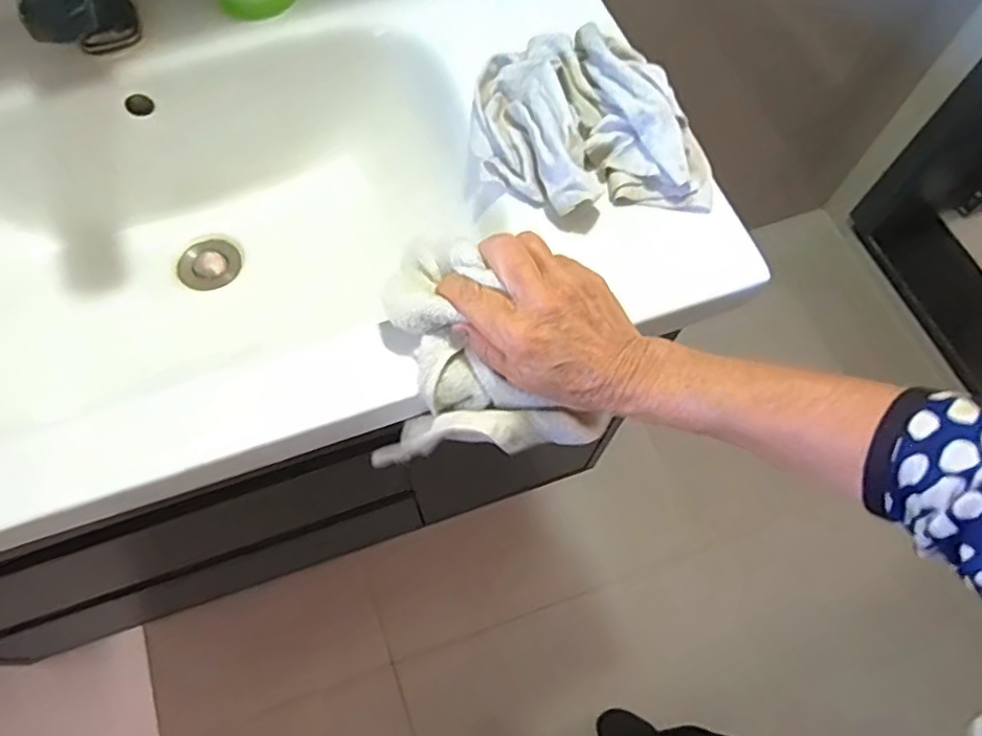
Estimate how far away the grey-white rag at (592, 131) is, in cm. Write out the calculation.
Edge pixels: (470, 148), (701, 148)
Real span ≈ 16.9 cm
Span in pixels = 701 − 470 = 231 px
Focal length ≈ 630 px
Depth = focal length × real span ÷ span in pixels = 630 × 16.9 ÷ 231 = 46.1 cm
